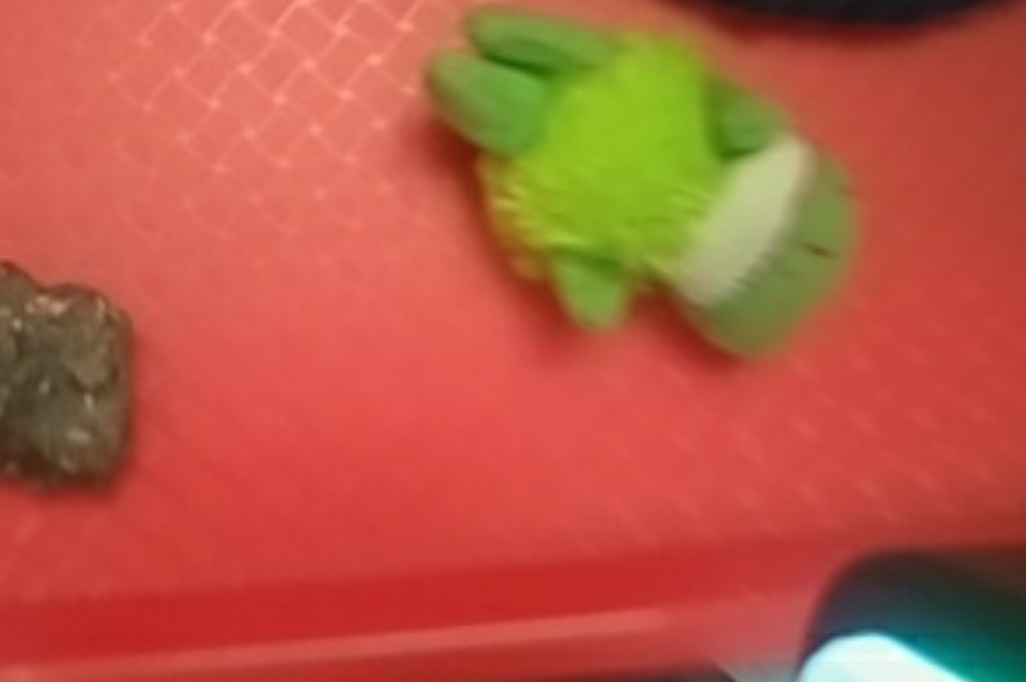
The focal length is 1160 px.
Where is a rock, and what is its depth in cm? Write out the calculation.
Pixel: (40, 351)
Endpoints: (31, 480), (38, 281)
Size in pixels = √((38 − 31)² + (480 − 281)²) = 199 px
Actual size ≈ 3.3 cm
Depth = focal length × actual size / size in pixels = 1160 × 3.3 / 199 = 19.2 cm
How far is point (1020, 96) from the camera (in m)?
0.216
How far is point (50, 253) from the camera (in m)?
0.202
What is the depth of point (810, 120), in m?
0.213
